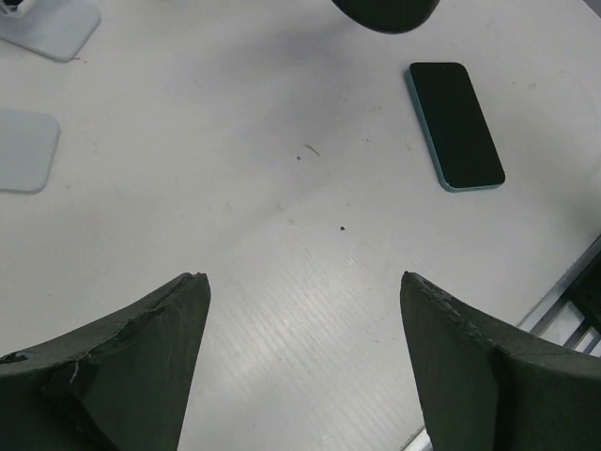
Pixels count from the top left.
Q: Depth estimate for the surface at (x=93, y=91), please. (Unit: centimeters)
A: 34.3 centimetres
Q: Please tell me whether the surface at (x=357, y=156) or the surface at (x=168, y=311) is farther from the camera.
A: the surface at (x=357, y=156)
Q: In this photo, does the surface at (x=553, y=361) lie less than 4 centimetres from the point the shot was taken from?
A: no
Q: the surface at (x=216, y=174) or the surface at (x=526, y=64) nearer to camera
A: the surface at (x=216, y=174)
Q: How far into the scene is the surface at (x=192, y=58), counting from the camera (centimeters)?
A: 37.6 centimetres
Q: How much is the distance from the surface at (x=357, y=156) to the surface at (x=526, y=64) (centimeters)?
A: 26.9 centimetres
